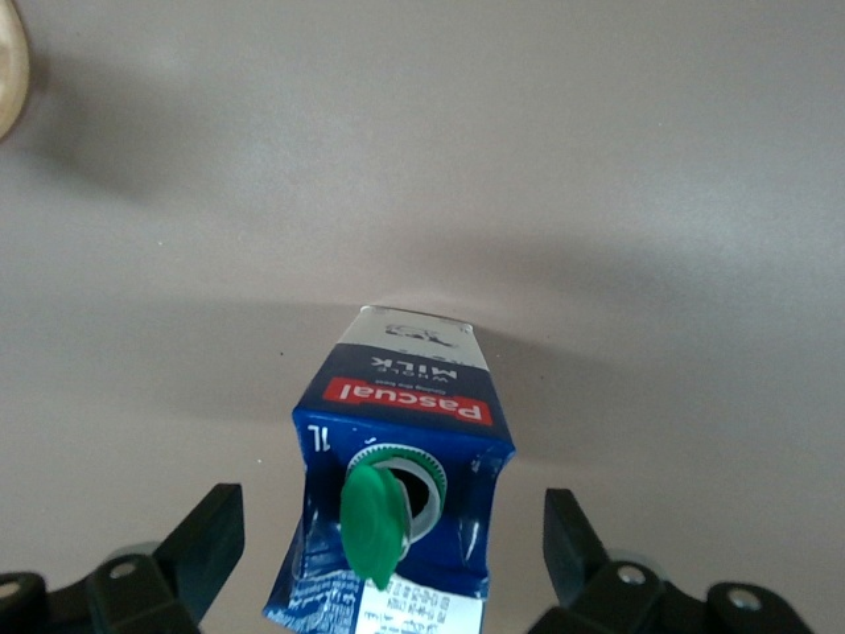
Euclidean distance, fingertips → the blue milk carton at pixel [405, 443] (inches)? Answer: 1.2 inches.
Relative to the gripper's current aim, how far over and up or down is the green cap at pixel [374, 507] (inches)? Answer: Left 0.1 inches / up 0.7 inches.
